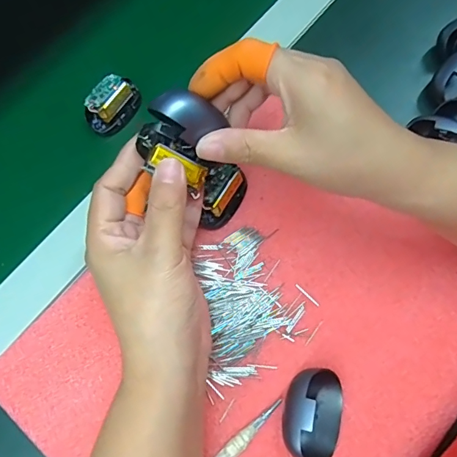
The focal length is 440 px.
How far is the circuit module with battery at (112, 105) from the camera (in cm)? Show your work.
Opposite edges: (89, 126), (133, 83)
True span ≈ 5.3 cm
Apparent span = √((133 − 89)² + (126 − 83)²) = 62 px
Distance from the camera = focal length × true span / apparent span = 440 × 5.3 / 62 = 37.6 cm
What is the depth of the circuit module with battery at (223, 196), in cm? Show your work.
Opposite edges: (225, 164), (217, 229)
True span ≈ 4.9 cm
Apparent span = √((225 − 217)² + (229 − 164)²) = 65 px
Distance from the camera = focal length × true span / apparent span = 440 × 4.9 / 65 = 33.2 cm
